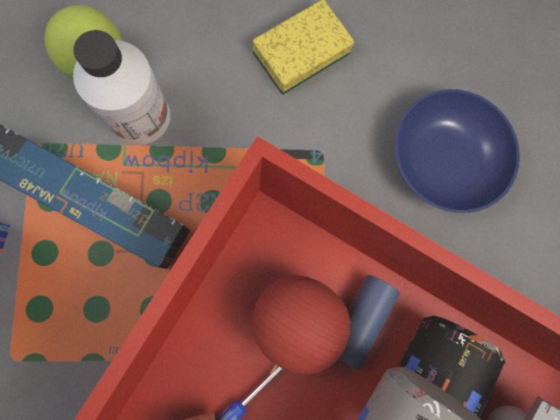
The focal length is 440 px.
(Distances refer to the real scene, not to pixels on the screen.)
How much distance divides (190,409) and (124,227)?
6.74 inches

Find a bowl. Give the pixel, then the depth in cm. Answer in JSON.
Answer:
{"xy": [457, 150], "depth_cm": 44.3}

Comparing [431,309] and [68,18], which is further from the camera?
[431,309]

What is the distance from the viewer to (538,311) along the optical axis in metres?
0.303

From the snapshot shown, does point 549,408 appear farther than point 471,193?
No

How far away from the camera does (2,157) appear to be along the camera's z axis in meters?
0.374

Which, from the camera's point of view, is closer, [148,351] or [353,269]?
[148,351]

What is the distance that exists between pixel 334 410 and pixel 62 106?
38.8 centimetres

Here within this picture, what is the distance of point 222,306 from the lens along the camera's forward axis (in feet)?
1.323

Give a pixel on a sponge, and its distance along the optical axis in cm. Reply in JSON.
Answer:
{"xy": [302, 46], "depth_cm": 42.7}

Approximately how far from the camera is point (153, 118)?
1.276 feet

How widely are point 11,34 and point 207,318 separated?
0.343m

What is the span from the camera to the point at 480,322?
1.339 ft

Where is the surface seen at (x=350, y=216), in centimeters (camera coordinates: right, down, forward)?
(5.2, 0.5, 32.4)

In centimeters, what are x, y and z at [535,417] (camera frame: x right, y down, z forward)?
(17.7, 14.4, 30.2)

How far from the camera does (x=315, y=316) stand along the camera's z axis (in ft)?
1.065

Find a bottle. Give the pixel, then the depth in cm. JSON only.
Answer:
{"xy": [120, 87], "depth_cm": 33.1}

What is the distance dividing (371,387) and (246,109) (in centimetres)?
29.1

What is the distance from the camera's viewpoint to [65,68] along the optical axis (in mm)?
389

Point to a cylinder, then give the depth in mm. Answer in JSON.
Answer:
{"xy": [367, 318], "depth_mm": 377}

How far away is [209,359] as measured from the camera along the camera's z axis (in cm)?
39.5
